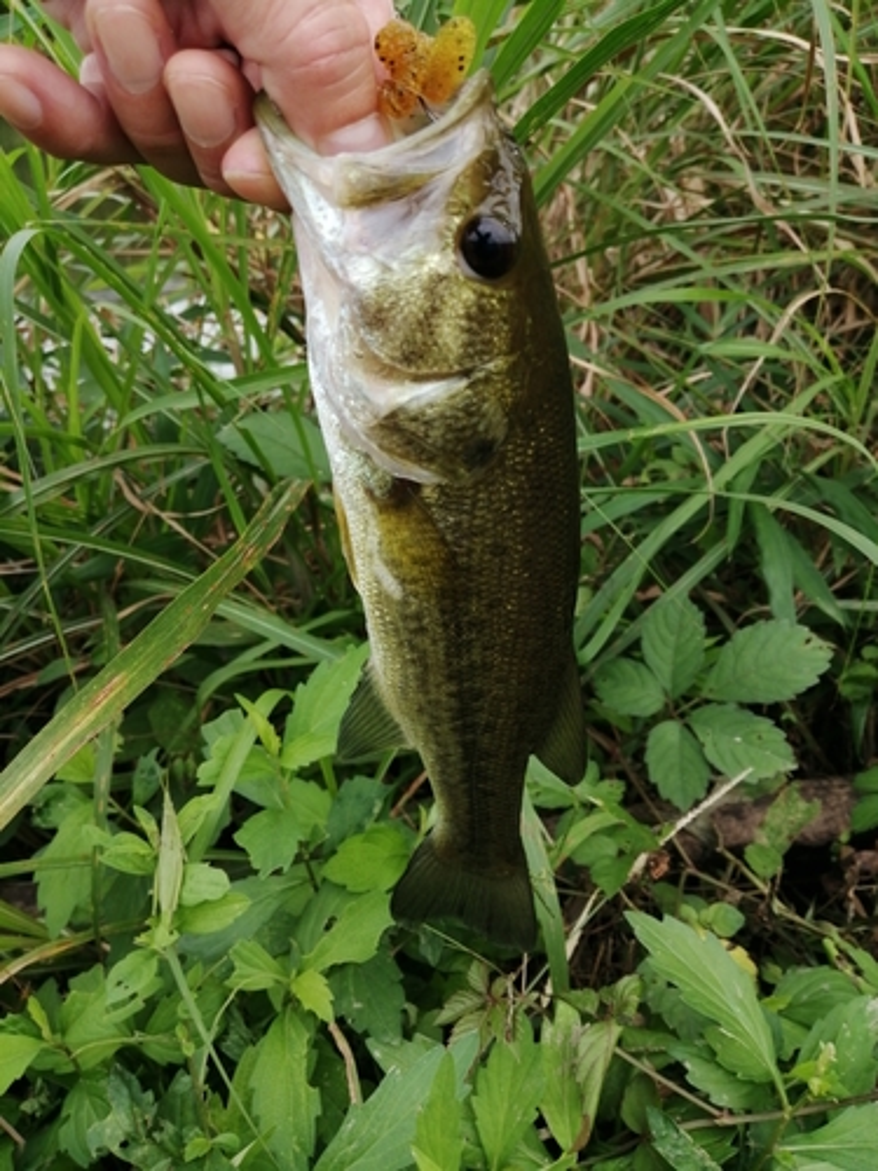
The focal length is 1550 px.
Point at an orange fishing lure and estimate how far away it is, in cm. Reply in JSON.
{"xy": [422, 64], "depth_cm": 37.9}
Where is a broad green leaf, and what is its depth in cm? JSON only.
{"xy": [712, 991], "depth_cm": 41.7}
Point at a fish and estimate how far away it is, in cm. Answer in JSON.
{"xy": [446, 478], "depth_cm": 40.8}
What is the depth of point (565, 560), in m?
0.422
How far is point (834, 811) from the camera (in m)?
0.564
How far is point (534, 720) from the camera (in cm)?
44.5
